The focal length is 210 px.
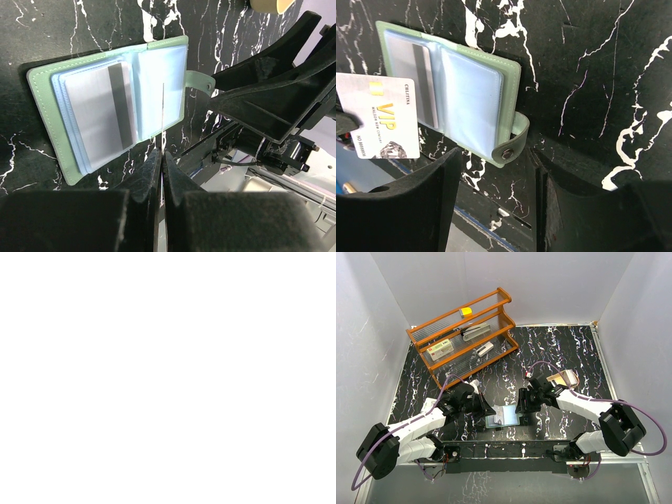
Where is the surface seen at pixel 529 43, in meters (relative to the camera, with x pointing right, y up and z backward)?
(0.017, 0.057, -0.139)

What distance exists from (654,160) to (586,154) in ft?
0.139

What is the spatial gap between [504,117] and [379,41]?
0.167m

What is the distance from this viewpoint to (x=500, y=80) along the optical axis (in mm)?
154

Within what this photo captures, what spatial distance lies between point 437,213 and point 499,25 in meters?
0.125

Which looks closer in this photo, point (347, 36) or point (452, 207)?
point (452, 207)

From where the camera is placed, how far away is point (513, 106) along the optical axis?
16.4cm

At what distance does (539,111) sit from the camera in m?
0.160

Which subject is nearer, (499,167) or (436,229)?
(436,229)

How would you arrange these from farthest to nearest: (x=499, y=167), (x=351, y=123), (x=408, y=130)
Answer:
(x=499, y=167) > (x=408, y=130) > (x=351, y=123)

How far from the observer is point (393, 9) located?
188 mm

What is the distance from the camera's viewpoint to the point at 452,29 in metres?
0.166

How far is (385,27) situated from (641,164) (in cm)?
24.7

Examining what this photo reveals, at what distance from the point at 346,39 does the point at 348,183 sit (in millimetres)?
530

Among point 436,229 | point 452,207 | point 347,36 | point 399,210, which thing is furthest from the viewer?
point 347,36

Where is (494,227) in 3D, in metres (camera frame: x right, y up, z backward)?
(-0.013, -0.137, -0.283)

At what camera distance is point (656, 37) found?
0.104m

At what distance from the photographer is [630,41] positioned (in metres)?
0.110

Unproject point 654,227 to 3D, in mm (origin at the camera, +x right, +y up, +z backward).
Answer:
(22, -14, -30)

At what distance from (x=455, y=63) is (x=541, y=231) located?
0.137 metres

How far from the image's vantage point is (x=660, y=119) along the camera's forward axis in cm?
12.0

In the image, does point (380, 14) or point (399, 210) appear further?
point (380, 14)

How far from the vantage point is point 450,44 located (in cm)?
16.7
